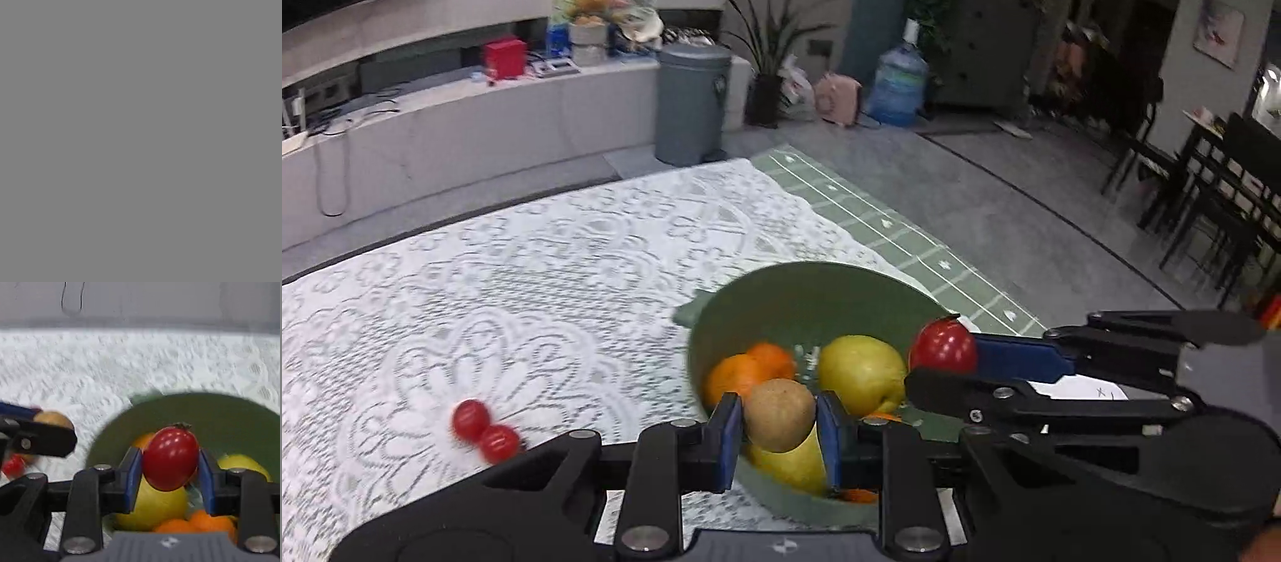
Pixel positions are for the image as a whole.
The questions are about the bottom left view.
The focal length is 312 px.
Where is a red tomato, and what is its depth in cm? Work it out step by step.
Pixel: (172, 458)
Endpoints: (169, 491), (172, 425)
Apparent size = √((172 − 169)² + (491 − 425)²) = 66 px
Real size ≈ 3.1 cm
Depth = focal length × real size / apparent size = 312 × 3.1 / 66 = 14.7 cm
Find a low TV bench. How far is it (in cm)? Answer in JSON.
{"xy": [113, 286], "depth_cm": 161.8}
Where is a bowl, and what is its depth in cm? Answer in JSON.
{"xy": [217, 414], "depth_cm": 33.0}
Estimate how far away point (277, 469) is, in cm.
28.9
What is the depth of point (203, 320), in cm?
169.6
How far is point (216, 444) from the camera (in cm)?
34.2
